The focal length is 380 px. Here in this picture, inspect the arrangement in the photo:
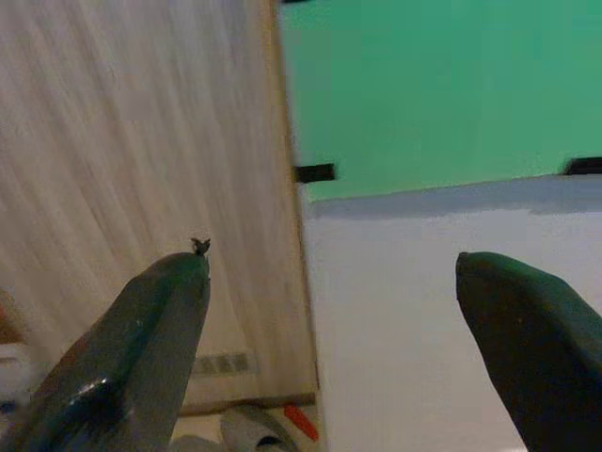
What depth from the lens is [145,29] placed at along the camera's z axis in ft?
1.531

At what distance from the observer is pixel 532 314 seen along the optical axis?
70mm

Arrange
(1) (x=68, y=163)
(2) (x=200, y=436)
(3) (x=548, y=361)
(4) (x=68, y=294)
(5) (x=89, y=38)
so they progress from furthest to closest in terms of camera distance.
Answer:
1. (2) (x=200, y=436)
2. (4) (x=68, y=294)
3. (1) (x=68, y=163)
4. (5) (x=89, y=38)
5. (3) (x=548, y=361)

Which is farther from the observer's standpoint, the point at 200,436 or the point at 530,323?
the point at 200,436

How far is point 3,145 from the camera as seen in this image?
1.789 ft

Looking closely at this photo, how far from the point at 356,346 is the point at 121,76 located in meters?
0.470

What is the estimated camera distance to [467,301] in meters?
0.096

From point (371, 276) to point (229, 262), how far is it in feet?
0.981

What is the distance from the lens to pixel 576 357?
0.060 metres

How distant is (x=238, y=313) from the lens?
730 mm

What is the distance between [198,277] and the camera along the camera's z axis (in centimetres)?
9.0

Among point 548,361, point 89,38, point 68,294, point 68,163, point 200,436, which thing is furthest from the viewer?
point 200,436

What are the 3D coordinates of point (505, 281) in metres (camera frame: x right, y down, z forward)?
(0.042, 0.012, 0.079)

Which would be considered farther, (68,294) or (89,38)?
(68,294)

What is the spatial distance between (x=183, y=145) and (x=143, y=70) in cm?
10.9

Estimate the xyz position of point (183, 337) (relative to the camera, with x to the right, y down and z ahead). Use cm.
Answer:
(-2.5, 2.4, 8.1)

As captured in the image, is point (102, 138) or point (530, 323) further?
point (102, 138)

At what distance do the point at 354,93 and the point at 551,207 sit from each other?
24.3 cm

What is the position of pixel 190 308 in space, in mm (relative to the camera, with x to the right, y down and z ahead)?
(-25, 19, 85)

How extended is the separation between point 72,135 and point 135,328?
580 millimetres

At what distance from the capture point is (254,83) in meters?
0.503

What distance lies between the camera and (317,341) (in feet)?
1.674
